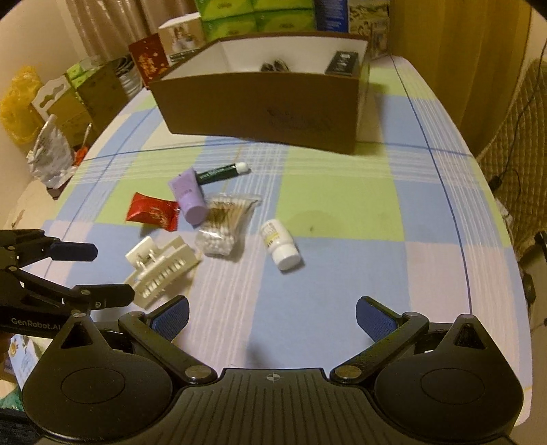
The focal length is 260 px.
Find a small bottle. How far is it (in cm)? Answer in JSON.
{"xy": [278, 240], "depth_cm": 25.4}
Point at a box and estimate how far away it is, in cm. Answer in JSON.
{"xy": [219, 93], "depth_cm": 31.5}
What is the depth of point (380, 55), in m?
0.54
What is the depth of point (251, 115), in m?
0.34
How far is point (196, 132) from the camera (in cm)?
39.9
